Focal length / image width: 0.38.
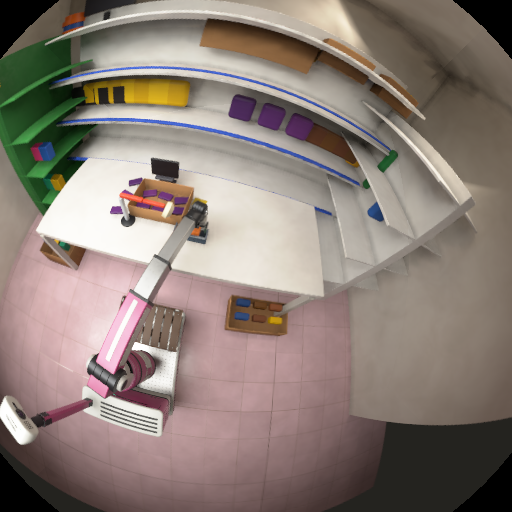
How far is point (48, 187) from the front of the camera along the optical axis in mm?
1123

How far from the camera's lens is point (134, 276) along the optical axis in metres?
1.62

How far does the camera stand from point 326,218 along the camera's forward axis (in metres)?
1.99

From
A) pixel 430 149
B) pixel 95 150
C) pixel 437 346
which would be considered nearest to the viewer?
pixel 430 149

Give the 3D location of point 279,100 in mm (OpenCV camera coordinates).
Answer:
(209, -1382, 1334)

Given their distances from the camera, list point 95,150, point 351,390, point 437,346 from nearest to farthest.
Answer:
point 437,346 < point 95,150 < point 351,390

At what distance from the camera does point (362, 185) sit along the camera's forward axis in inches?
62.79

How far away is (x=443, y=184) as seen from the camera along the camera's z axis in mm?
579

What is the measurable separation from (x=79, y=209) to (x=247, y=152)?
168.4 centimetres

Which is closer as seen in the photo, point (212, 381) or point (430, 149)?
point (430, 149)

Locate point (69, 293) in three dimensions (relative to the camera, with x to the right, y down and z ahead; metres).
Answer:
(-1.857, 0.373, 1.276)

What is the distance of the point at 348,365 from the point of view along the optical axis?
1847 mm

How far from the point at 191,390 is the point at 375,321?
6.344 ft

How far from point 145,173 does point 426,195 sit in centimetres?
211.0

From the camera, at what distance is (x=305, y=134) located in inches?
56.14

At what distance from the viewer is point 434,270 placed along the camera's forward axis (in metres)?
1.18

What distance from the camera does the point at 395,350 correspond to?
4.474 ft

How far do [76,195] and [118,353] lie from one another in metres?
1.33

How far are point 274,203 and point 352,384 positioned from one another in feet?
7.07

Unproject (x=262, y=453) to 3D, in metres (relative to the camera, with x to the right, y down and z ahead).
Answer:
(0.062, 1.870, 1.159)

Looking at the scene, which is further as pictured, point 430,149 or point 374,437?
point 374,437

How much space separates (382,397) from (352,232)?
165.3 cm
